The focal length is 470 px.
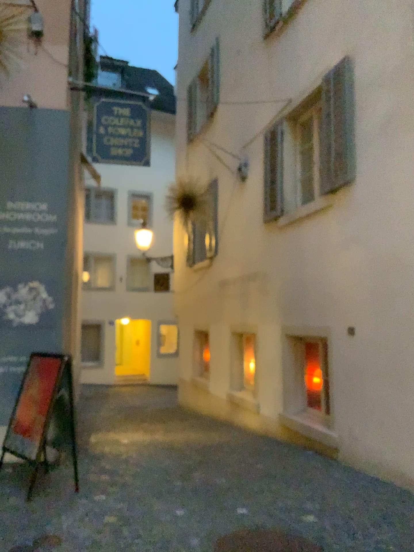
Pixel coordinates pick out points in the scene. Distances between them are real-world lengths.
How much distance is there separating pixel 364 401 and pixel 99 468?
2.65 meters

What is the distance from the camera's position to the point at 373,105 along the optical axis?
4.60 meters

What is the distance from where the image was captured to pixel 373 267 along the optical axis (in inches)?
176

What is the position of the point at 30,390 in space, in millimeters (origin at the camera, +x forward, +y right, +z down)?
(3951, -1493, 1021)

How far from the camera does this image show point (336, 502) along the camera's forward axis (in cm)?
371

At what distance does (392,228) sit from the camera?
4.21 metres

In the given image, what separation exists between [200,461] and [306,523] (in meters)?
1.72

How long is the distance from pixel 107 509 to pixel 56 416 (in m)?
0.96

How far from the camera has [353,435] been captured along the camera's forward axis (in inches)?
185

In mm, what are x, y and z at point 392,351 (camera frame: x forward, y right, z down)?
(4203, 1682, 736)

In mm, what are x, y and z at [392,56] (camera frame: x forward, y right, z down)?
(4277, 1712, -1966)

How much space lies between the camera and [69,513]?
338 centimetres

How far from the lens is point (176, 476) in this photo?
4.36 m

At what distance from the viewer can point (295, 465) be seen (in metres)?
4.78

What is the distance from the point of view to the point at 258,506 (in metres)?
3.69
